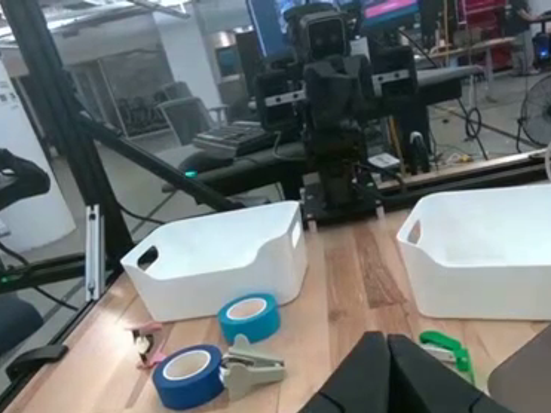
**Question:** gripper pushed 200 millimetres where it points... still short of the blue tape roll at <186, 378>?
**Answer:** Yes.

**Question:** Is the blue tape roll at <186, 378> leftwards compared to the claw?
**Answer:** Yes.

